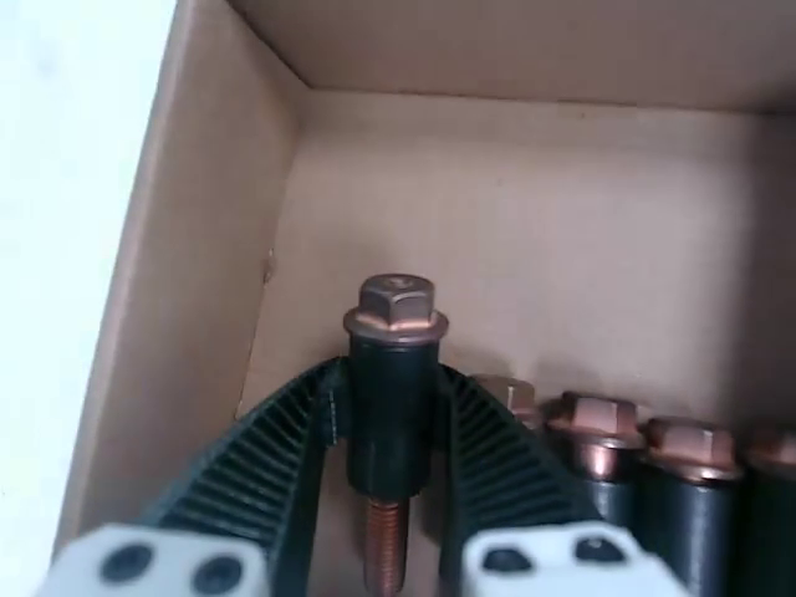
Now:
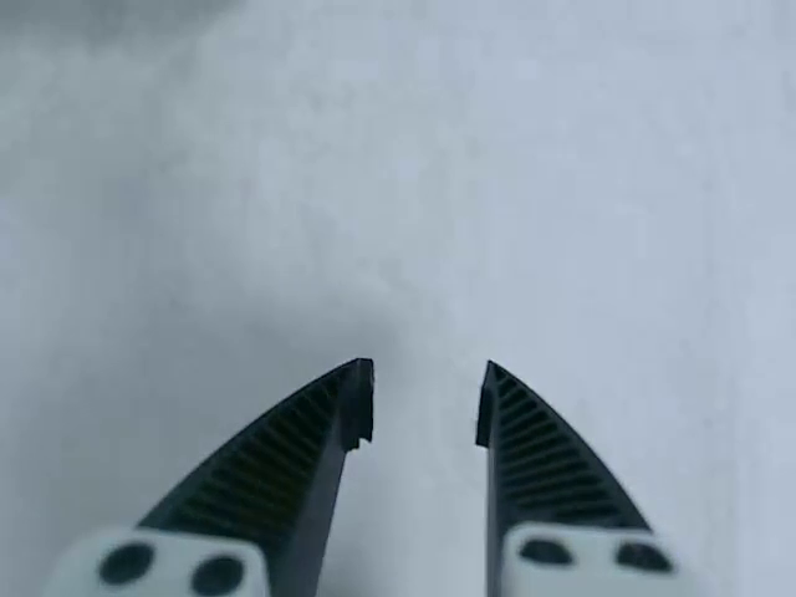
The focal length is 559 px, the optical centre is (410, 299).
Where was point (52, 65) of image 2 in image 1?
out of view
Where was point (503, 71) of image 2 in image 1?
out of view
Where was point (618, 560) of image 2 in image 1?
on the gripper
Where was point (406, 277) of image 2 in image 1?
out of view
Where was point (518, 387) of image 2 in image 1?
on the gripper
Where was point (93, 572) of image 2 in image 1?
on the gripper
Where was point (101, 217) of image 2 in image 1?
out of view
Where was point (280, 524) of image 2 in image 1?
on the gripper
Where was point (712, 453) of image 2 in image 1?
out of view
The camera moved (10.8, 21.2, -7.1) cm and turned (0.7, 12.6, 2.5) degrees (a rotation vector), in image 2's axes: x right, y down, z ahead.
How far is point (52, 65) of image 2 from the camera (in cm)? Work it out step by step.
In image 1: out of view, so can't triangulate
Depth by eye ≈ 20.5 cm
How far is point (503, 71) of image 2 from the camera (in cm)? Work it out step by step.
In image 1: out of view, so can't triangulate
Depth by eye ≈ 19.0 cm
